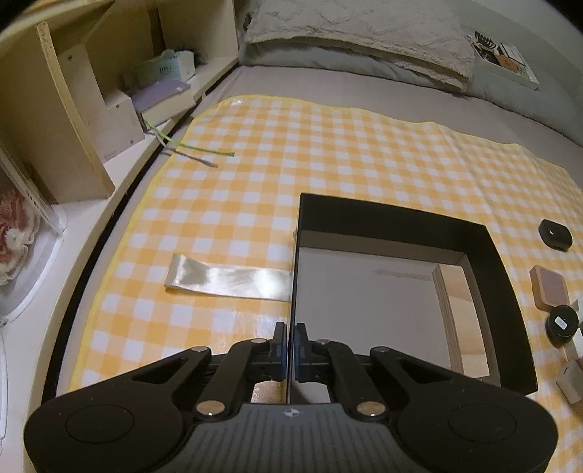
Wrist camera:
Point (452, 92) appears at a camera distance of 24.9 inches.
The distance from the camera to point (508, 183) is 14.8 inches.
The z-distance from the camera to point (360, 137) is 16.3 inches.
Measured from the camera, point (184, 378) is 2.8 inches away.
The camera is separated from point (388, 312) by 9.2 inches.
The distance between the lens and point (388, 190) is 13.4 inches.
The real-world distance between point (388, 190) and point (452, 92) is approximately 26.4 inches.
